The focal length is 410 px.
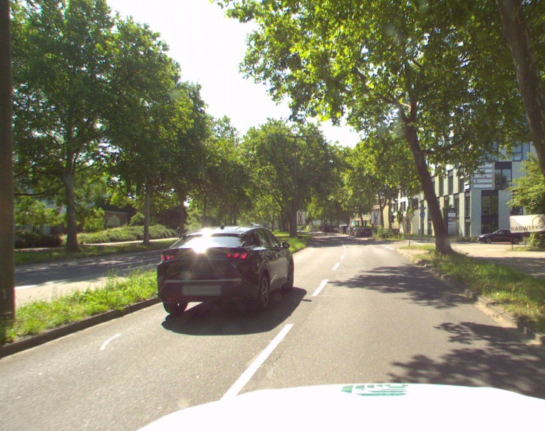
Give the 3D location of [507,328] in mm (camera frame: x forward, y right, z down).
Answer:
(5539, 3510, 1682)

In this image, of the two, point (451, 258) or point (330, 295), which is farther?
point (451, 258)

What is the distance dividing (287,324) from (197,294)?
1499 millimetres

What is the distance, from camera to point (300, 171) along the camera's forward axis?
5169 centimetres

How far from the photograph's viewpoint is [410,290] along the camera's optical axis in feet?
31.9

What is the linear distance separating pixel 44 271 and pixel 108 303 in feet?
46.2

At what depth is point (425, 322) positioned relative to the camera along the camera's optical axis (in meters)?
6.32

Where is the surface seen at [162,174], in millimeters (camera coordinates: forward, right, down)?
(46636, -10585, -4114)

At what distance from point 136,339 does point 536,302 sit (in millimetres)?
6700

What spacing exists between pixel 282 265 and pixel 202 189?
1908 inches

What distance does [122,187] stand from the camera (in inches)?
1821

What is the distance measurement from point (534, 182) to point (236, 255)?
29.5m

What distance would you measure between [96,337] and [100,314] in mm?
1257

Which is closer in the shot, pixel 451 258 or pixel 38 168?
pixel 451 258

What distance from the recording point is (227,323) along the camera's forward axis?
289 inches

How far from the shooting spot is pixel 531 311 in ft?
19.5

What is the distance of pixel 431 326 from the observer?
605 centimetres

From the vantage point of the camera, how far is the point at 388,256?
22090 mm

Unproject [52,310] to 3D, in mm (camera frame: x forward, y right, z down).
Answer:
(8152, -3611, 1634)

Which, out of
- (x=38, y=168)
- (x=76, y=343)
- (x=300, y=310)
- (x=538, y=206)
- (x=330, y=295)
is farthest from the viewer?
(x=38, y=168)

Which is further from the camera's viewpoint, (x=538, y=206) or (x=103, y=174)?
(x=103, y=174)

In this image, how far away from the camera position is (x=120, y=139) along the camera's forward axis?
27329 millimetres

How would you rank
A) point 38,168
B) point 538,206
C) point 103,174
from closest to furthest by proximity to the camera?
point 538,206 < point 38,168 < point 103,174
